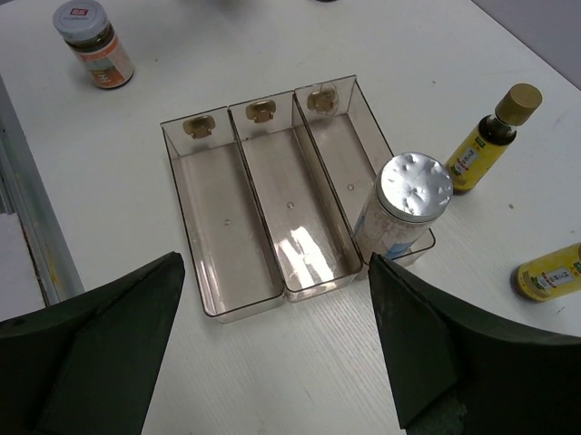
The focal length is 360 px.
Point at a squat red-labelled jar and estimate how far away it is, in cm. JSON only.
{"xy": [79, 20], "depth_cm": 42.6}
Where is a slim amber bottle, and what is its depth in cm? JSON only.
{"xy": [493, 135], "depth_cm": 34.3}
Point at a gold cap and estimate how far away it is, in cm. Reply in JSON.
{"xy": [523, 99], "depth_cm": 30.6}
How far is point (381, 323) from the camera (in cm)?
13.2
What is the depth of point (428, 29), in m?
0.55
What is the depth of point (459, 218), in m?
0.43
